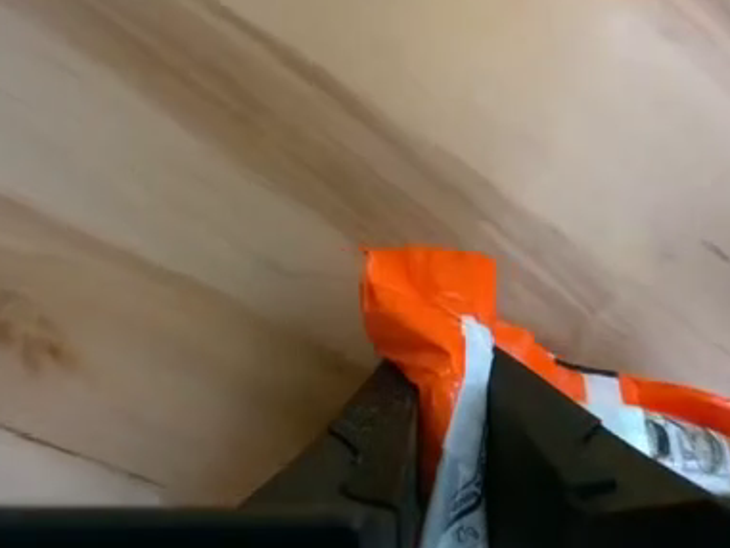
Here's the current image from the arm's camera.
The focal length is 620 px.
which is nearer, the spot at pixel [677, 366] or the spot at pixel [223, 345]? The spot at pixel [223, 345] is closest.
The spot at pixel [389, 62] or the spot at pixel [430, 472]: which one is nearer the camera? The spot at pixel [430, 472] is nearer.
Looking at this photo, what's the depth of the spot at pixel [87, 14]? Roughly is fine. Around 4 in.
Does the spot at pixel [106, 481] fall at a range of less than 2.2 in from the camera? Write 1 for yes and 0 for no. 0
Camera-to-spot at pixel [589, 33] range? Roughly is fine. It's 4 in away.
